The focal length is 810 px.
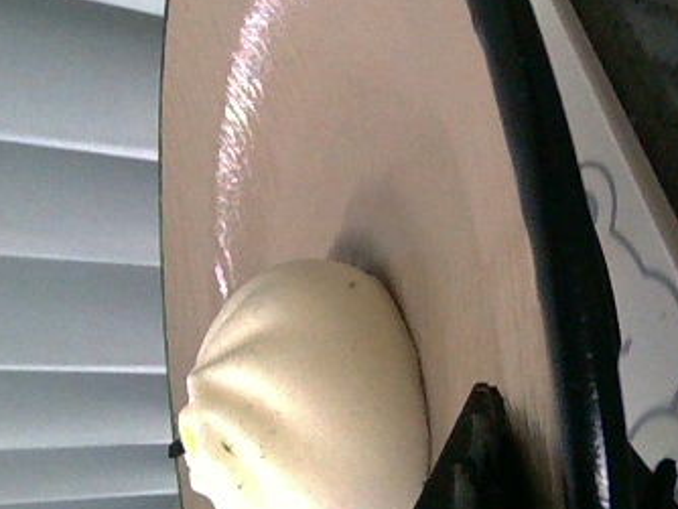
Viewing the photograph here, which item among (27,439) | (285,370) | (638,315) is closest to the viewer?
(285,370)

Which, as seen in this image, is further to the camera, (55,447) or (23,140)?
(55,447)

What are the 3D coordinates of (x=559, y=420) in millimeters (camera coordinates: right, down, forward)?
(19, 14, 67)

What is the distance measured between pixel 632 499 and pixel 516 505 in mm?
14

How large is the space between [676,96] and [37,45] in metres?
0.364

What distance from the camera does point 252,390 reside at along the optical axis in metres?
0.148

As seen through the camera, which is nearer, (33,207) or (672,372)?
(672,372)

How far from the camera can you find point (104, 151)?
1.644 ft

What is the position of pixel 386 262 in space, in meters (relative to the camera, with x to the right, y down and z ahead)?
(0.010, 0.002, 0.161)

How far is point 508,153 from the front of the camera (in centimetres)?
7.0

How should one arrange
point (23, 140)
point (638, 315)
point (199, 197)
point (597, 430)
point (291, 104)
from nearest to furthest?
point (597, 430)
point (291, 104)
point (638, 315)
point (199, 197)
point (23, 140)

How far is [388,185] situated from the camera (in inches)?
6.06

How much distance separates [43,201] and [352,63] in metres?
0.444

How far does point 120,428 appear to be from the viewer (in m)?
0.831

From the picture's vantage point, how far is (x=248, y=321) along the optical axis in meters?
0.156

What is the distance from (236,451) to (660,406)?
115 mm

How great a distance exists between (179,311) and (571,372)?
220mm

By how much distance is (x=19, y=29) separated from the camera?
45.9 cm

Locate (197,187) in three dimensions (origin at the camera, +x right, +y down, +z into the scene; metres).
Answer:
(-0.042, -0.021, 0.253)

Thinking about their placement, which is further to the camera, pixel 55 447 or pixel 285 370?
pixel 55 447

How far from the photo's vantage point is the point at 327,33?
165 millimetres

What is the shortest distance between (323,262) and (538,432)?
9.3 centimetres

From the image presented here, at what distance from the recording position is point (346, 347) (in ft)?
0.481
